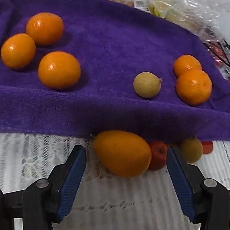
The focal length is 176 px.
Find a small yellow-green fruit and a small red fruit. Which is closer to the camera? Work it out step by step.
Small yellow-green fruit: pixel (147, 85), depth ≈ 16.6 cm
Small red fruit: pixel (158, 154), depth ≈ 12.9 cm
Comparison: 12.9 < 16.6
Answer: small red fruit
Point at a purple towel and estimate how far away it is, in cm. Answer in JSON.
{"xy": [101, 43], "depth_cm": 21.3}
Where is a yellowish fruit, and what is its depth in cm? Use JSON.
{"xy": [191, 149], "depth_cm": 14.9}
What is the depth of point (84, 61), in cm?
17.9
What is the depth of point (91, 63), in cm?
18.2
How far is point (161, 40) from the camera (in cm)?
28.9
